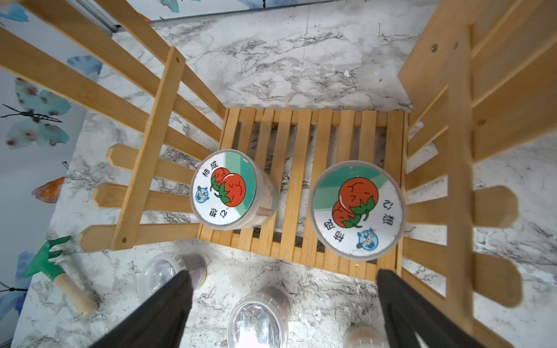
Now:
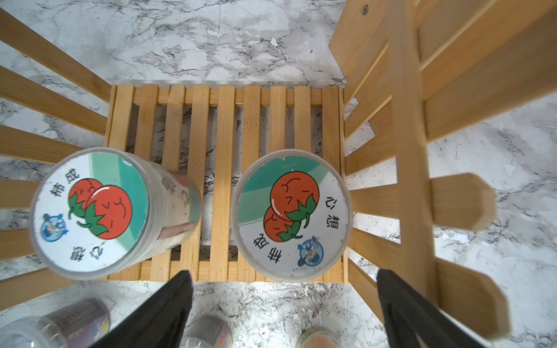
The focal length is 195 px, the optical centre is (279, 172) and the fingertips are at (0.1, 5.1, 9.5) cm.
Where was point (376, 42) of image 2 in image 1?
[442, 77]
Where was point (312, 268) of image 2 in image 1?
[368, 252]
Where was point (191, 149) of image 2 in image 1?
[275, 156]
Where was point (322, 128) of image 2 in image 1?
[385, 147]
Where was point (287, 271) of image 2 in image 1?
[347, 250]
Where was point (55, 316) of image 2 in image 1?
[182, 256]
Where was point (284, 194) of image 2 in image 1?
[350, 193]
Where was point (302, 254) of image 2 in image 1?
[360, 240]
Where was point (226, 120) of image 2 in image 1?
[302, 136]
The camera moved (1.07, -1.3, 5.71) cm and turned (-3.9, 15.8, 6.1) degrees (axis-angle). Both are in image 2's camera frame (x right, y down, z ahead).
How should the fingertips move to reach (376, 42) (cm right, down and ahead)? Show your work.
Match in image 1: (442, 77)
Lens distortion: small
Corrected for the turn = (442, 77) rotated by (3.9, -15.8, -6.1) degrees = (360, 64)
Parallax in y = 64 - 42 = 22 px
Pixels from centre = 64 - 172 = -108 px
Depth = (focal length * move down - pixels from centre * move ahead) / parallax = (195 * (-1.3) - (-108) * 5.71) / 22 = (-253.5 - (-616.68)) / 22 = 363.18 / 22 = 16.5 cm
Right of the camera: about 8.2 cm
Down from the camera: about -10.3 cm
Offset = (right, down, depth) - fingertips = (8.2, -10.3, 16.5) - (0.1, 5.1, 9.5) = (8.1, -15.4, 7.0) cm
Between the fingers? no
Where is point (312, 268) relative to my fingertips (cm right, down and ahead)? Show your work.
Match in image 1: (368, 252)
Lens distortion: small
Corrected for the turn = (368, 252) rotated by (3.9, -15.8, -6.1) degrees = (314, 225)
Parallax in y = 225 - 268 = -43 px
Pixels from centre = 225 - 172 = 53 px
Depth = (focal length * move down - pixels from centre * move ahead) / parallax = (195 * (-1.3) - 53 * 5.71) / (-43) = (-253.5 - 302.63) / (-43) = -556.13 / (-43) = 12.9 cm
Right of the camera: about 2.2 cm
Down from the camera: about 5.9 cm
Offset = (right, down, depth) - fingertips = (2.2, 5.9, 12.9) - (0.1, 5.1, 9.5) = (2.1, 0.8, 3.4) cm
Between the fingers? no
